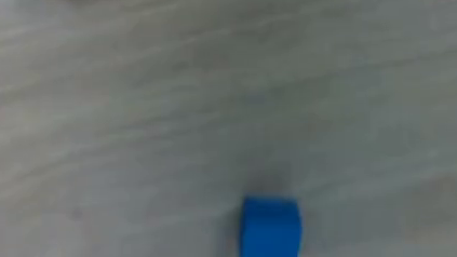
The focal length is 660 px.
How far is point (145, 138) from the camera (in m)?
0.309
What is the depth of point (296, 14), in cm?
30.2
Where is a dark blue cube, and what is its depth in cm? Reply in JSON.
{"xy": [270, 221], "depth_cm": 29.3}
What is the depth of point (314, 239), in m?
0.322
